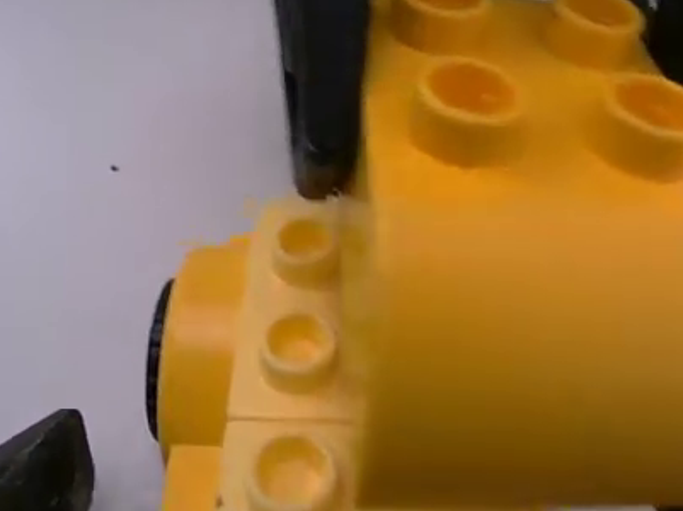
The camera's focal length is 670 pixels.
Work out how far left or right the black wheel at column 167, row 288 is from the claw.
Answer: Centering the tool tip on the black wheel at column 167, row 288 calls for a sideways translation of 32 mm left.
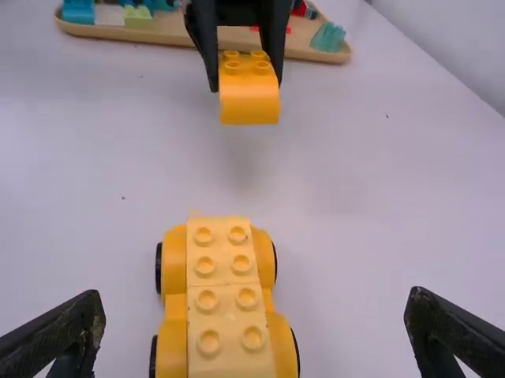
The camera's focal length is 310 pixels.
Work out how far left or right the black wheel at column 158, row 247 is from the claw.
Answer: Centering the tool tip on the black wheel at column 158, row 247 calls for a sideways translation of 48 mm left.
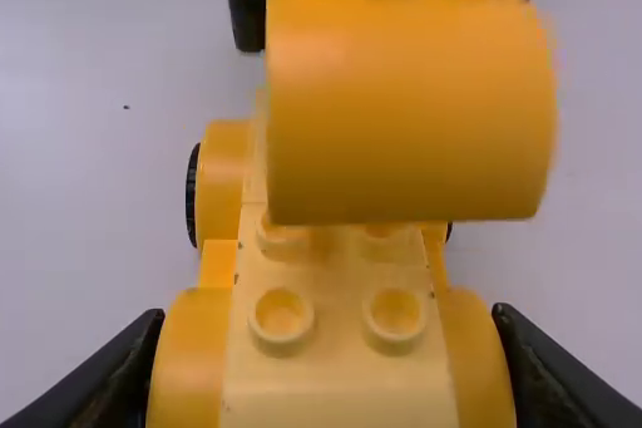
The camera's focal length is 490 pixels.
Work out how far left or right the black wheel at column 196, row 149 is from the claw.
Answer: Centering the tool tip on the black wheel at column 196, row 149 calls for a sideways translation of 31 mm left.
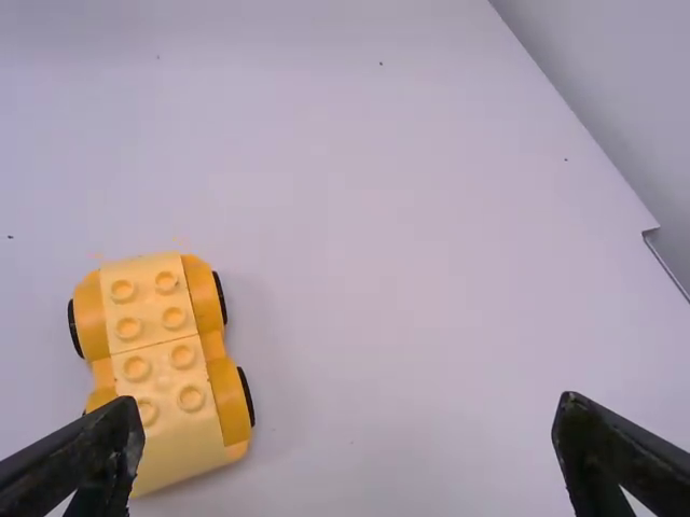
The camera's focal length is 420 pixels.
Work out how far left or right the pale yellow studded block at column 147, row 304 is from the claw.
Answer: Centering the tool tip on the pale yellow studded block at column 147, row 304 calls for a sideways translation of 78 mm left.
